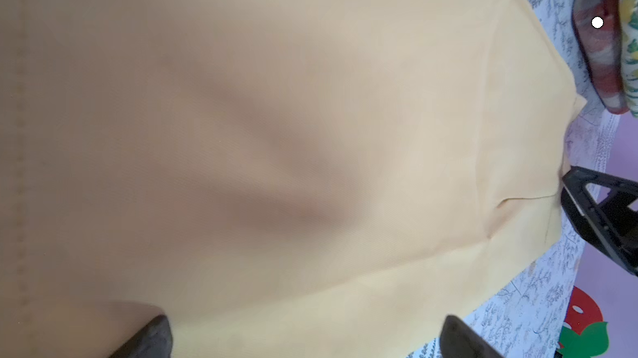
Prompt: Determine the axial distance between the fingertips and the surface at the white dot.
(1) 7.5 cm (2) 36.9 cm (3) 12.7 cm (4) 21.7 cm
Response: (4) 21.7 cm

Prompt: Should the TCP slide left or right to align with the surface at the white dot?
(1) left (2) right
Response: (2) right

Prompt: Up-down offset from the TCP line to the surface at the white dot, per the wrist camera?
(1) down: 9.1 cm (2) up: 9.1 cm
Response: (2) up: 9.1 cm

